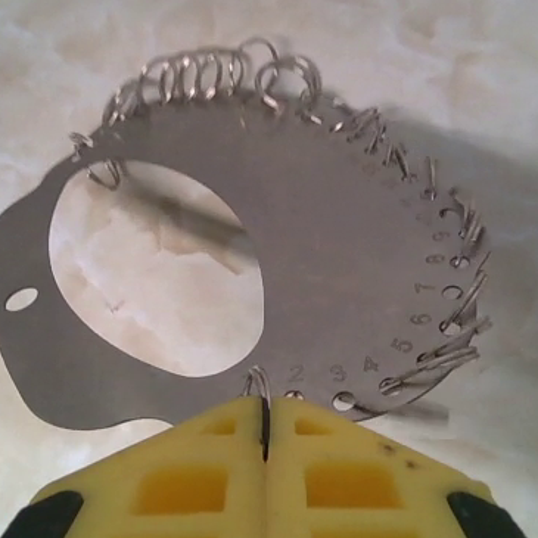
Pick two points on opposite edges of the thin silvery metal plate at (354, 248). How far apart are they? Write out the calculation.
Physical size ≈ 10.7 cm
Edge pixels: (227, 99), (237, 387)
Size in pixels = sqrt((237 - 227)^2 + (387 - 99)^2) = 288 px
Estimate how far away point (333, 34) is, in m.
0.23
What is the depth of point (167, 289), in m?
0.21
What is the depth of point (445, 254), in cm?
17.3
